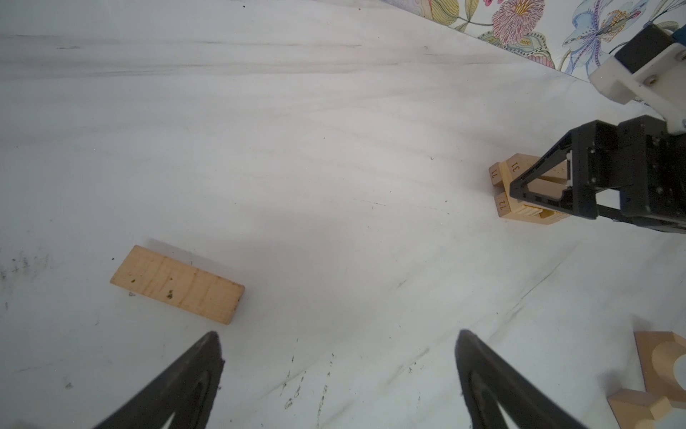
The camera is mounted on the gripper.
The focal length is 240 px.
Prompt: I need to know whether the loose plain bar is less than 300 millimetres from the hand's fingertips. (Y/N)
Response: Y

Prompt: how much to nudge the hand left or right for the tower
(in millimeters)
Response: 201 millimetres to the right

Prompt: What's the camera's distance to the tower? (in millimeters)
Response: 271 millimetres

